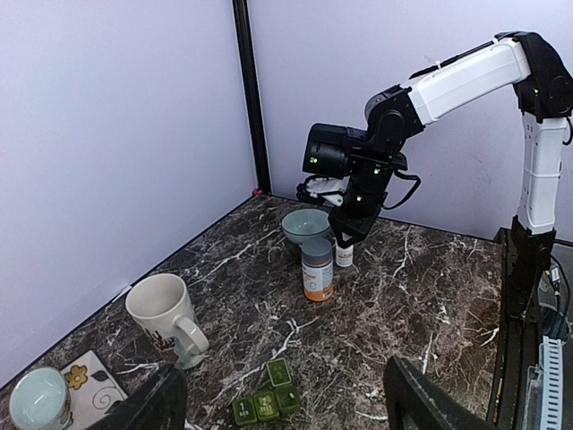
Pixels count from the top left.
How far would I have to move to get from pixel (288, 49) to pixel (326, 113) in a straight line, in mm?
206

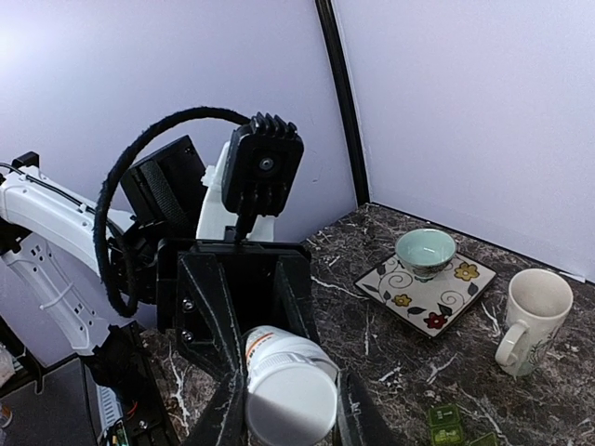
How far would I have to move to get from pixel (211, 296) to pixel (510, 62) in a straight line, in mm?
614

